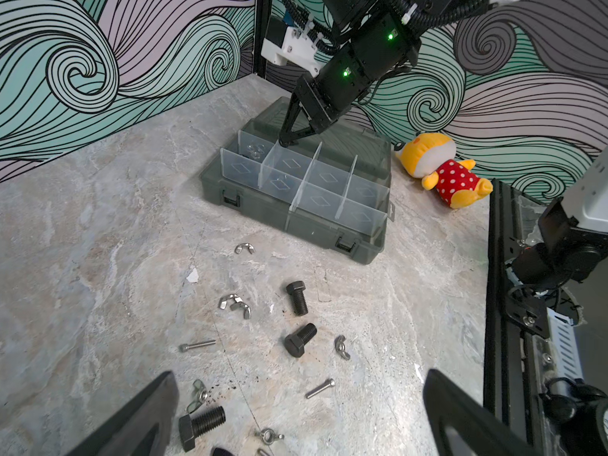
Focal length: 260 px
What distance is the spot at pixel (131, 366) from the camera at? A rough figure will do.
Approximately 267 millimeters.
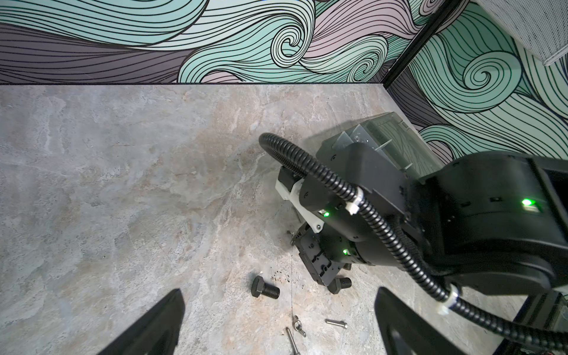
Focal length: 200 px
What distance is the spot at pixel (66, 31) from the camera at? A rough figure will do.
Approximately 320 millimeters.
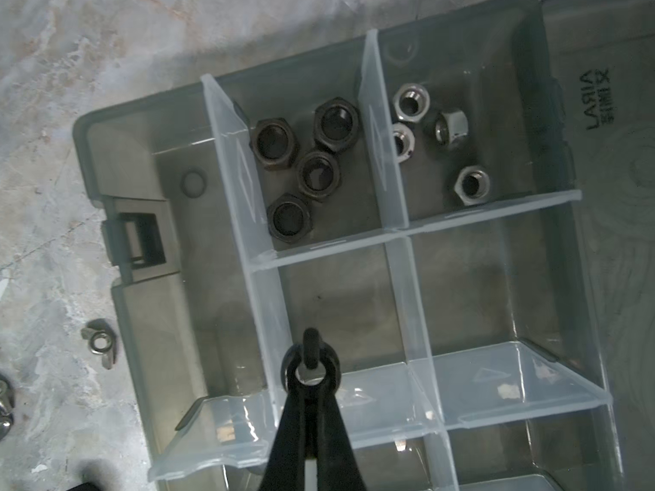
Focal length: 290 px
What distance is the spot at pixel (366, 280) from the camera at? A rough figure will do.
Approximately 171 millimeters.
